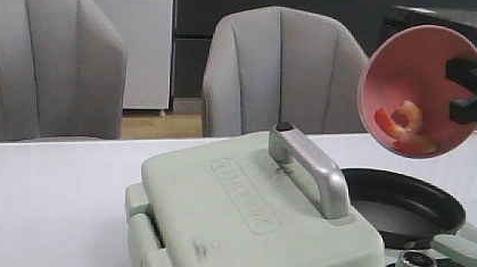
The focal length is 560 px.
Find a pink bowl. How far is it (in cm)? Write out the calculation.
Location: (406, 71)
Edge pixels: (414, 157), (424, 26)
Size in pixels = sqrt((424 - 414)**2 + (157 - 26)**2) = 131 px
True size ~ 13.0 cm
Depth = focal length * true size / size in pixels = 560 * 13.0 / 131 = 55.6 cm
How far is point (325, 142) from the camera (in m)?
1.001
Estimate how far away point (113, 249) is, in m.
0.623
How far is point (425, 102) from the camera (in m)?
0.596
